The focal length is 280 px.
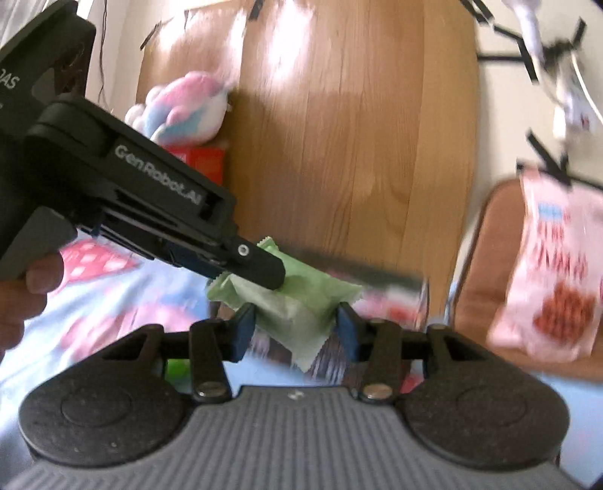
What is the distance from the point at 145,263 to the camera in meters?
0.421

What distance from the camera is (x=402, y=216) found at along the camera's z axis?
0.392 m

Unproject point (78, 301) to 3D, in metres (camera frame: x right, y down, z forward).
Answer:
(-0.271, 0.076, 0.275)

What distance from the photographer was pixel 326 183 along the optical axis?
42.8cm

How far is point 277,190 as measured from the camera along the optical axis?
467 mm

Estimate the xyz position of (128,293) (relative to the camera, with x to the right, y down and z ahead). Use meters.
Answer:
(-0.215, 0.069, 0.320)

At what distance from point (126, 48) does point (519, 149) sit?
3.090 feet

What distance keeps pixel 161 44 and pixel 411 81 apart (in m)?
0.577

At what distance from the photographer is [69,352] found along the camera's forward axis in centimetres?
19.2

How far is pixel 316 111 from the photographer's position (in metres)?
0.403

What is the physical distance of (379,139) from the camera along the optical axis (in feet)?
1.221

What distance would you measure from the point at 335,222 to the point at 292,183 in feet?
0.309

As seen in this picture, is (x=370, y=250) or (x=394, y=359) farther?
(x=370, y=250)

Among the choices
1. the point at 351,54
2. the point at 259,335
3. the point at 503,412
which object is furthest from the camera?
the point at 351,54

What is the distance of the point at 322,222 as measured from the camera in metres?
0.447

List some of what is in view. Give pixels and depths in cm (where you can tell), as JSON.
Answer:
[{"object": "bright green packet", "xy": [177, 368]}, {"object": "plush toy", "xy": [185, 109], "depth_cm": 36.8}, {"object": "pink snack bag", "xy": [554, 271]}]

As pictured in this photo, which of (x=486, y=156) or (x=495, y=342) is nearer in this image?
(x=495, y=342)

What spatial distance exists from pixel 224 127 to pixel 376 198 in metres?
0.301
